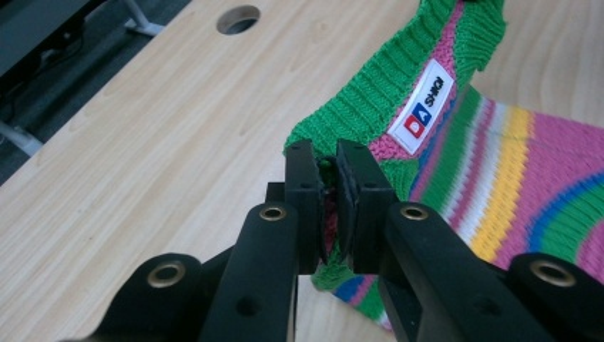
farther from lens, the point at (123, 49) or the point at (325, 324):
the point at (123, 49)
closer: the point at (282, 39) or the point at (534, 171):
the point at (534, 171)
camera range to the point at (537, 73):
225 mm
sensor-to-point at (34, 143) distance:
1167 mm
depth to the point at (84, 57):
1418 mm
